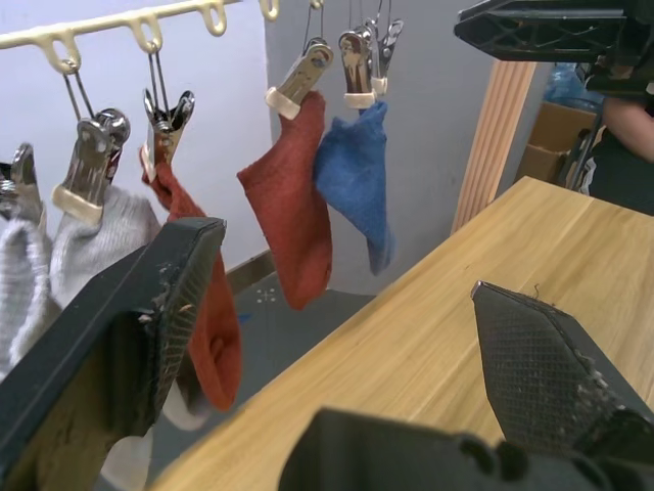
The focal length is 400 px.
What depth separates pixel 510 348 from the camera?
8.8cm

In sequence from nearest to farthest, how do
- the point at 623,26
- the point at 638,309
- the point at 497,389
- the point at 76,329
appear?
the point at 76,329, the point at 497,389, the point at 623,26, the point at 638,309

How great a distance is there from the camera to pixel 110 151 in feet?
0.63

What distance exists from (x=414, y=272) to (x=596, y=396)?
1.170 ft

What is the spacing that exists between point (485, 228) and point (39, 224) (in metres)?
0.41

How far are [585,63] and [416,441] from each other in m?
0.20

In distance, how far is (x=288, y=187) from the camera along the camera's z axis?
0.953 ft

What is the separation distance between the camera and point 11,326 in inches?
6.48

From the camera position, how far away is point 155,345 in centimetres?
6.5

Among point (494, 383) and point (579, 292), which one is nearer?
point (494, 383)

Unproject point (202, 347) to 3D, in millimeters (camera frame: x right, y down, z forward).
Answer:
(-75, 63, 243)

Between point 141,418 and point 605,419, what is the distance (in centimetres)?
7.8

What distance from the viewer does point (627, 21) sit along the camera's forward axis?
0.16 m

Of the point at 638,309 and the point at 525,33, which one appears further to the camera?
the point at 638,309

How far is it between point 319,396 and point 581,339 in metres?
0.27

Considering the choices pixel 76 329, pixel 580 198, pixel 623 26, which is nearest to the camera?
pixel 76 329

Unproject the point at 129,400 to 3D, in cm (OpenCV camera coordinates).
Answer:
(-3.4, 2.7, 6.8)

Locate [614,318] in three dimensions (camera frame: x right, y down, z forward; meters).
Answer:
(0.232, 0.061, 0.320)

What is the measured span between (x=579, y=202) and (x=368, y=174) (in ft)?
0.97

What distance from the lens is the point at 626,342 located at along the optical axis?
11.87 inches

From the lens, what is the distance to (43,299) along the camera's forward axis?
16.9cm

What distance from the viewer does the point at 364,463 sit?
4.8 centimetres
